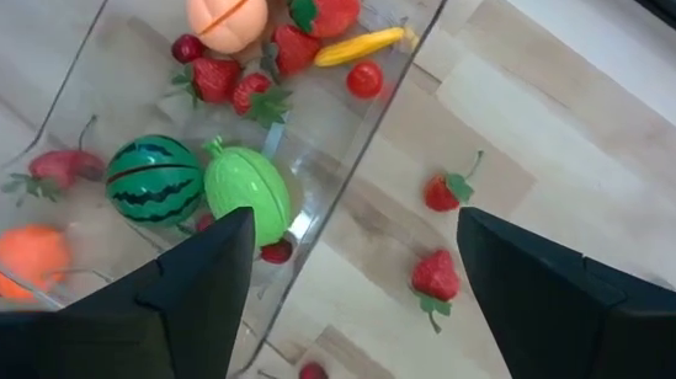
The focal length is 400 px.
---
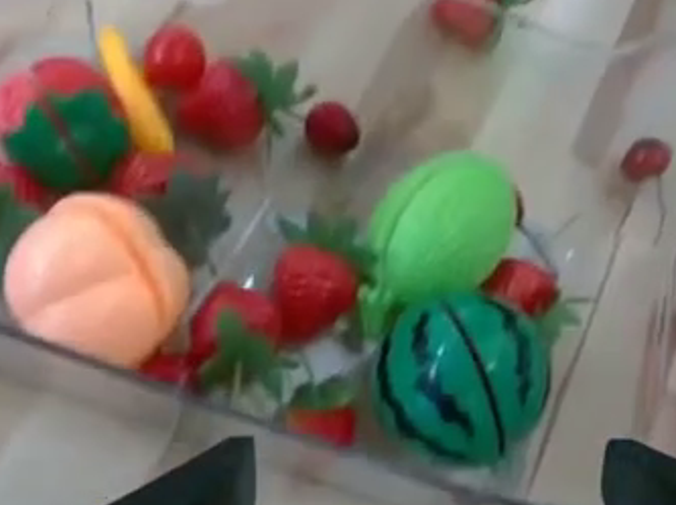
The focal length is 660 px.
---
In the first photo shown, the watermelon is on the left.
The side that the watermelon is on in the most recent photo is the right.
